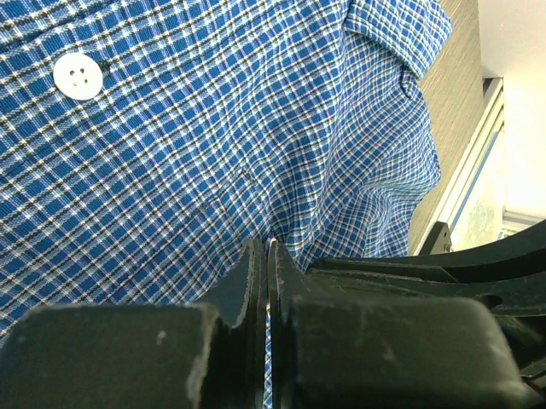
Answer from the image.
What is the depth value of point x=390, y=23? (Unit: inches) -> 7.2 in
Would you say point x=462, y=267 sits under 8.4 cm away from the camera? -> nope
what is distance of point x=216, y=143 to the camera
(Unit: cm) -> 13.2 cm
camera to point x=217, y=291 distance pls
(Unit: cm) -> 8.7 cm
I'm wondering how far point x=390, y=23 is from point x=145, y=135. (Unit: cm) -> 15.0 cm
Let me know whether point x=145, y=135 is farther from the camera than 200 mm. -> nope
